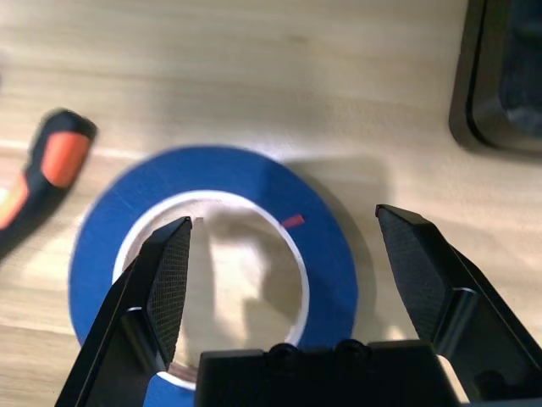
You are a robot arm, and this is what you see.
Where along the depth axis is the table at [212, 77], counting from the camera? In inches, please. Depth: 6.2 inches.
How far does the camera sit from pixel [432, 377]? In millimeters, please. Looks like 61 millimeters.
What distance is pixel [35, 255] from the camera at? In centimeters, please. Close to 16.1 centimeters.
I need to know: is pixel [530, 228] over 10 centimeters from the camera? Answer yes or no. Yes.
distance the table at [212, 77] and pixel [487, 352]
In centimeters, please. About 14.7 centimeters, straight-line.
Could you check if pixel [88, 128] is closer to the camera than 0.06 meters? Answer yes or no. No.
